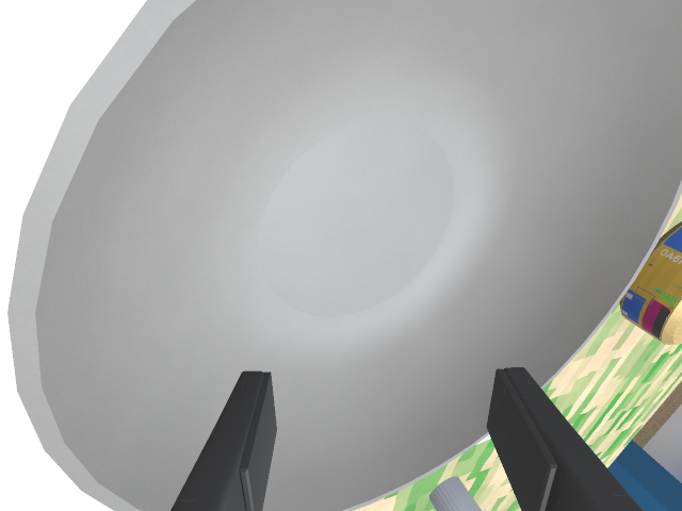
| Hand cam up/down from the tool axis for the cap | down |
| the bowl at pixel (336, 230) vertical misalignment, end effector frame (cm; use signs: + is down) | -3.6 |
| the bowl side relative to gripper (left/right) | left |
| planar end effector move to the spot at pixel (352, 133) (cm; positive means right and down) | -0.8, -6.6 |
